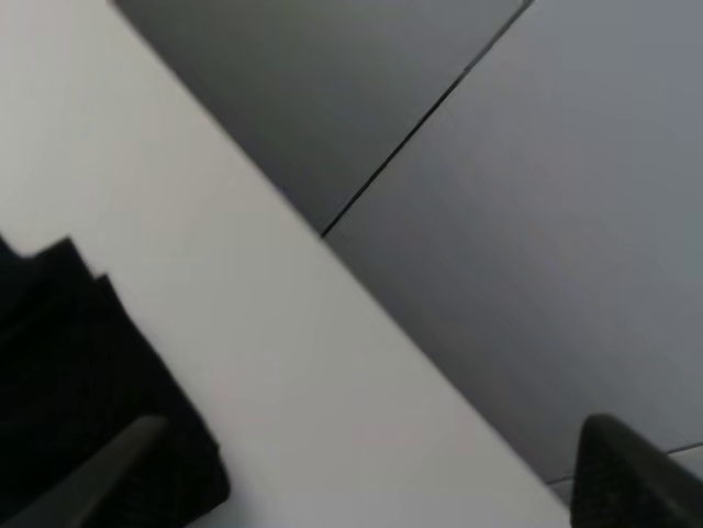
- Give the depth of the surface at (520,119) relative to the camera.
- 55.1 cm
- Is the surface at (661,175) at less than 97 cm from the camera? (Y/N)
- Y
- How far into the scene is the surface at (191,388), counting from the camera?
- 54.2 cm
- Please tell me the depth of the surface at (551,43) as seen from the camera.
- 50.3 cm
